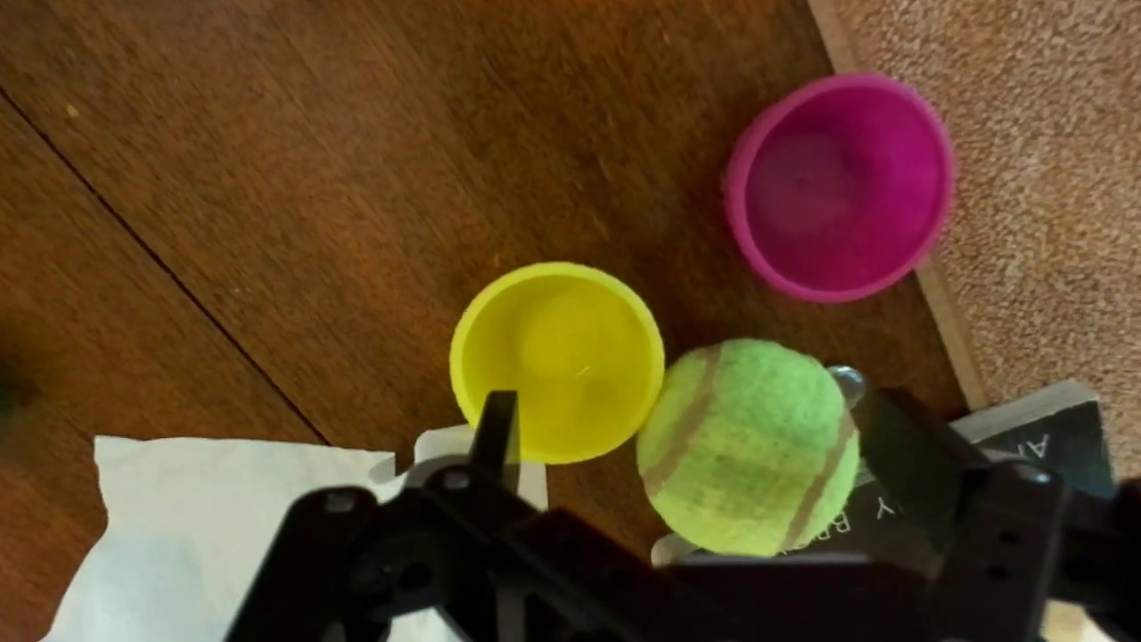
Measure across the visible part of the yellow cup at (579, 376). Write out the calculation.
Physical span ≈ 6.0 cm
Edges: (470, 301), (644, 421)
Span in pixels = √((644 - 470)² + (421 - 301)²) = 211 px
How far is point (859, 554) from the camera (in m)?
0.23
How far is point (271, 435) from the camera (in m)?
0.22
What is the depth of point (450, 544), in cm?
11.0
